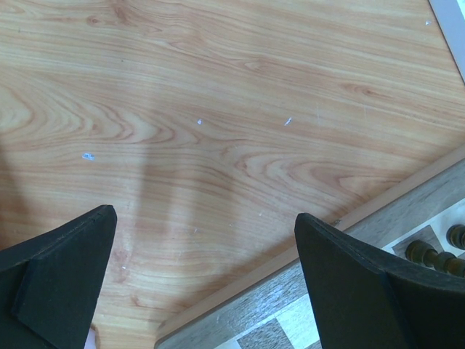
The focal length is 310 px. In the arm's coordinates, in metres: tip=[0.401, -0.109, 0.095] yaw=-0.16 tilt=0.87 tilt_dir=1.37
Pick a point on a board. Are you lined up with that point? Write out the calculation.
Board: pixel (256, 315)
Spot straight below the gripper: (199, 202)
Gap right in the picture ≈ 0.039 m
Gap up in the picture ≈ -0.074 m
Picture right, in the arm's axes = (cos(yaw), sin(yaw)) = (cos(-0.16), sin(-0.16)) = (0.987, -0.159)
Picture up, in the arm's axes = (-sin(yaw), cos(yaw)) = (0.159, 0.987)
Move = gap right × picture right + gap up × picture up = 0.039 × (0.987, -0.159) + (-0.074) × (0.159, 0.987) = (0.027, -0.079) m
Goal = tip + move = (0.401, -0.109) + (0.027, -0.079) = (0.428, -0.188) m
Distance to move = √(0.027² + (-0.079)²) = 0.083 m
Lined up (within 0.02 m)? 0.083 ≥ 0.02, so no
